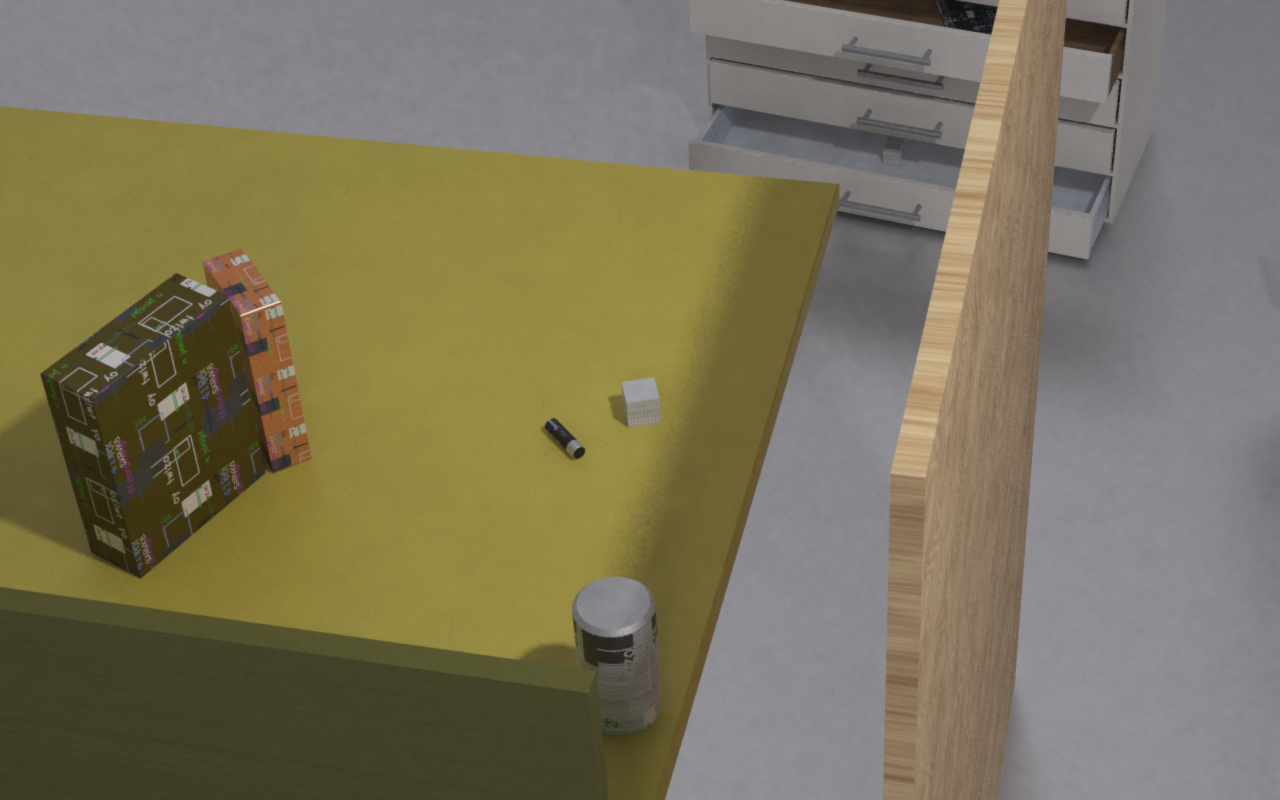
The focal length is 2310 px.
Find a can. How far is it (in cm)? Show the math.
Location: (620, 651)
Endpoints: (611, 577), (623, 734)
Size in pixels = sqrt((623 - 611)^2 + (734 - 577)^2) = 157 px
True size ≈ 13.3 cm
Distance from the camera = focal length * true size / size in pixels = 2310 * 13.3 / 157 = 195.7 cm
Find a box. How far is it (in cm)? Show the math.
Location: (155, 423)
Endpoints: (63, 452), (249, 399)
Size in pixels = sqrt((249 - 63)^2 + (452 - 399)^2) = 193 px
True size ≈ 17.6 cm
Distance from the camera = focal length * true size / size in pixels = 2310 * 17.6 / 193 = 210.7 cm
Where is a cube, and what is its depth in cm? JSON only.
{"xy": [641, 402], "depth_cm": 214.4}
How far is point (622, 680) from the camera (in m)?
1.83
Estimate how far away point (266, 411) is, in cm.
209.2
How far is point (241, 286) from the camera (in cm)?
205.0
